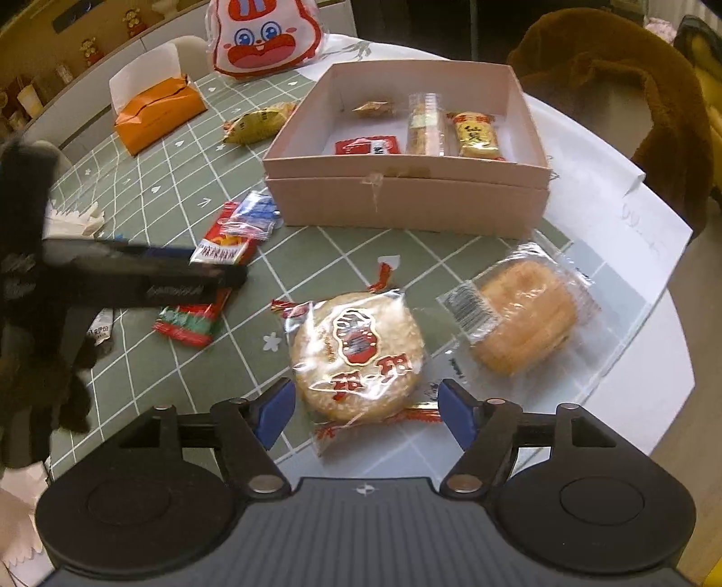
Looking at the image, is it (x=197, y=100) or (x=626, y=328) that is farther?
(x=197, y=100)

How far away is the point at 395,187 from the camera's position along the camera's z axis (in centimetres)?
21.5

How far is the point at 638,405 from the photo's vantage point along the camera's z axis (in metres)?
0.159

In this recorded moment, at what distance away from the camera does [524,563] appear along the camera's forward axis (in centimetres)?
3.5

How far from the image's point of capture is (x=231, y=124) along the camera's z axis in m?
0.368

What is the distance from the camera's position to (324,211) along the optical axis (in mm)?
249

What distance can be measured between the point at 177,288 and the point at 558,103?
2.417ft

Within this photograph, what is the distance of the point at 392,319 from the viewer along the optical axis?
0.188 m

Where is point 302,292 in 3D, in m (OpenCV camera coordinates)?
(-0.044, -0.009, 0.238)

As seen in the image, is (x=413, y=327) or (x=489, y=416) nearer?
(x=489, y=416)

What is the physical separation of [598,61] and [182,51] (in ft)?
3.587

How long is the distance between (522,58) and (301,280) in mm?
712

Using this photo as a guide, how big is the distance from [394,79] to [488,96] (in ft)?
0.343

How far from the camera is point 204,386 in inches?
8.37

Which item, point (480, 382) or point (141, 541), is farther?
point (480, 382)

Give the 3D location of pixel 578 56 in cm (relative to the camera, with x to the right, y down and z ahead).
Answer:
(42.1, -49.1, 42.4)

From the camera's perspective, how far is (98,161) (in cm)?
46.2

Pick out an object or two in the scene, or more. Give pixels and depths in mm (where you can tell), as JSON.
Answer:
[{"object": "clear-wrapped bun", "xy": [524, 312]}, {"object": "round rice cracker packet", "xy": [357, 357], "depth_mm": 180}, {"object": "brown-covered chair", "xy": [631, 104]}, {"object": "pink box", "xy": [406, 199], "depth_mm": 224}]
